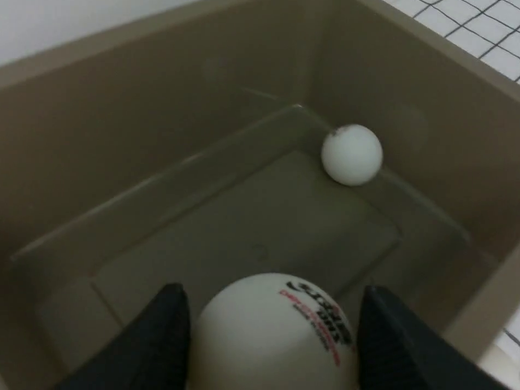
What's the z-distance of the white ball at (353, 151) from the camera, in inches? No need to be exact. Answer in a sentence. Relative to the camera, the white ball at (353, 151) sits at a depth of 12 inches.
